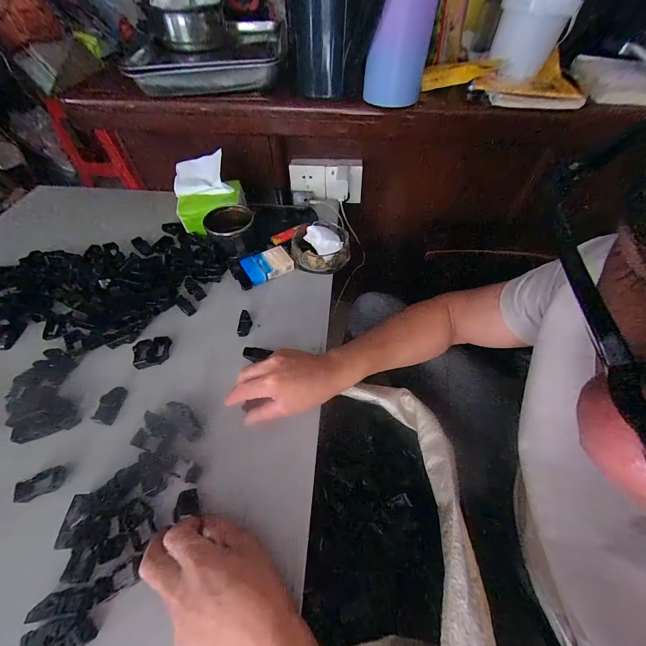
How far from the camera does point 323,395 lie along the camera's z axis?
0.36 metres

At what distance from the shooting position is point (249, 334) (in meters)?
0.47

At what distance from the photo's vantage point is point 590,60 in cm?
54.3

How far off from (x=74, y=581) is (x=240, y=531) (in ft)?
0.54

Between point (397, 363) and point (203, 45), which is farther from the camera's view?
point (203, 45)

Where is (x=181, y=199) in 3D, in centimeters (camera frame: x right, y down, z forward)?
(-28.8, -25.3, 57.8)

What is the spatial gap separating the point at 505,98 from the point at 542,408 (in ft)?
1.70

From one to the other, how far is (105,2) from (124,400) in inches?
107.94

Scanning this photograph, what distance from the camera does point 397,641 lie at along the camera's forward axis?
291 millimetres

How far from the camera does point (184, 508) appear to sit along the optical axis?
30.7 cm

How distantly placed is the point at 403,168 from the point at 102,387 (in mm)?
708

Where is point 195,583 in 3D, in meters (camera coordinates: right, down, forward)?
(-0.107, 0.219, 0.237)

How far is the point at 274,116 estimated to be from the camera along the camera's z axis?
1.772 feet

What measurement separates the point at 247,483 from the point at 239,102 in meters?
0.64

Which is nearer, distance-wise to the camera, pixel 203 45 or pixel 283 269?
pixel 283 269

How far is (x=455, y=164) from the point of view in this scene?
0.61 metres

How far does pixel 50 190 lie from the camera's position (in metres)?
0.65

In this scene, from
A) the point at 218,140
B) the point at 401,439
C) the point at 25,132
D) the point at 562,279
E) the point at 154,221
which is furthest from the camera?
the point at 25,132

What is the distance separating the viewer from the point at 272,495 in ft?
1.12

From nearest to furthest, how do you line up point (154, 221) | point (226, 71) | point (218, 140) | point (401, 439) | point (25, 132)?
point (401, 439) < point (226, 71) < point (218, 140) < point (154, 221) < point (25, 132)

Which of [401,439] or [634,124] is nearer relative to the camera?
[401,439]

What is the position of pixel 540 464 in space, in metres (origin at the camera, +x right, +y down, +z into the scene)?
(0.229, 0.149, 0.298)

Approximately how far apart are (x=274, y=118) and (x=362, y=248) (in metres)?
0.36
